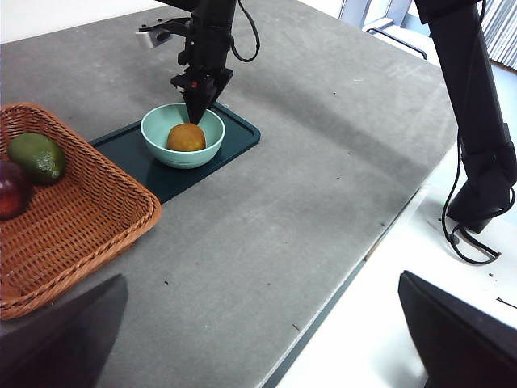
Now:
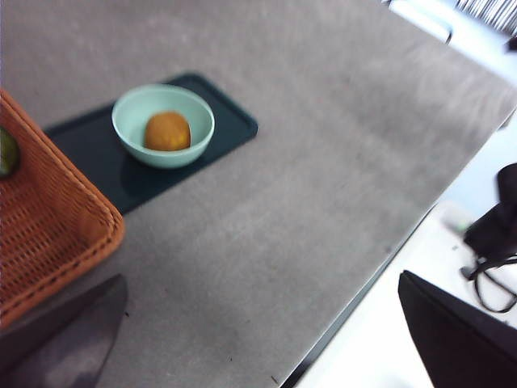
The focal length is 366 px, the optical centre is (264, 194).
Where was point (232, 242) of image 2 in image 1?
[248, 224]
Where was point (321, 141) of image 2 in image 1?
[315, 143]
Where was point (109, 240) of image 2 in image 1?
[150, 216]
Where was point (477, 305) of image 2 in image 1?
[462, 263]
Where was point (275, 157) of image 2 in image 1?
[277, 157]
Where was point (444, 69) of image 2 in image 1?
[418, 80]
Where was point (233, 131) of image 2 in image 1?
[240, 138]
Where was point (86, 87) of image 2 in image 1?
[112, 112]
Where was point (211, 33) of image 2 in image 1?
hidden
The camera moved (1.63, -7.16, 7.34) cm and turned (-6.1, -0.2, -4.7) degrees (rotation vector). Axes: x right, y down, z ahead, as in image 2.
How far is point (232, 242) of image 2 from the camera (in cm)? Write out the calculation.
Match in image 1: (248, 224)
Lens distortion: small
Corrected for the turn = (248, 224) rotated by (6.1, 0.2, 4.7) degrees = (249, 184)
Disparity in y = 184 - 242 = -58 px
Pixels from centre = 184 - 194 = -10 px
Depth = (focal length * move down - pixels from centre * move ahead) / disparity = (366 * (-7.16) - (-10) * 7.34) / (-58) = (-2620.56 - (-73.4)) / (-58) = -2547.16 / (-58) = 43.9 cm
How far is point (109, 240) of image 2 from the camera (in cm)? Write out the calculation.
Match in image 1: (150, 216)
Lens distortion: small
Corrected for the turn = (150, 216) rotated by (6.1, 0.2, 4.7) degrees = (152, 168)
Disparity in y = 168 - 240 = -72 px
Pixels from centre = 168 - 194 = -26 px
Depth = (focal length * move down - pixels from centre * move ahead) / disparity = (366 * (-7.16) - (-26) * 7.34) / (-72) = (-2620.56 - (-190.84)) / (-72) = -2429.72 / (-72) = 33.7 cm
